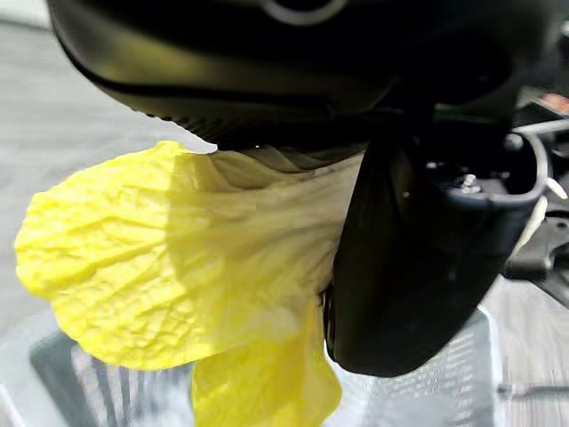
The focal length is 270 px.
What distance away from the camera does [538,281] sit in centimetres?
22.9

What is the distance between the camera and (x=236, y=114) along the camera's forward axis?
0.212ft

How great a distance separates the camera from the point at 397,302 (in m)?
0.072

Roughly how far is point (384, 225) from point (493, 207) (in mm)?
21

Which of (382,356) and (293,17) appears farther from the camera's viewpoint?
(382,356)

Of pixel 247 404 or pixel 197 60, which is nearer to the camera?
pixel 197 60

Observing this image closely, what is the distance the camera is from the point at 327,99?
2.11 inches

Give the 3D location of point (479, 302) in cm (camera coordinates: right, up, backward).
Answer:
(4.6, -2.0, -6.9)

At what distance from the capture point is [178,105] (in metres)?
0.061

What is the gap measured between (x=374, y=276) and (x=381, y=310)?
12 mm

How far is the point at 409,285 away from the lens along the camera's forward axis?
6.7cm

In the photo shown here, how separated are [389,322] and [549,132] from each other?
0.192 metres

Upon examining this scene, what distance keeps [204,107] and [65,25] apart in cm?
2.6

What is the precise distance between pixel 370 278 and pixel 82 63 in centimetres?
7.9

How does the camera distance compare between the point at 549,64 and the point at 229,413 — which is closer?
the point at 549,64

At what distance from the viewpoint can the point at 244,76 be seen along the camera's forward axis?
0.052 m

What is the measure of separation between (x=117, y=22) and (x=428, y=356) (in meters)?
0.111

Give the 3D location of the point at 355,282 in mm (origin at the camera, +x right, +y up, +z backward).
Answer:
(16, -17, -78)

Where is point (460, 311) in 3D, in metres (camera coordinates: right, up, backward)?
(0.042, -0.023, -0.071)

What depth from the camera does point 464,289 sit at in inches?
2.58

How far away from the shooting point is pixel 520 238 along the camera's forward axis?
0.061 metres
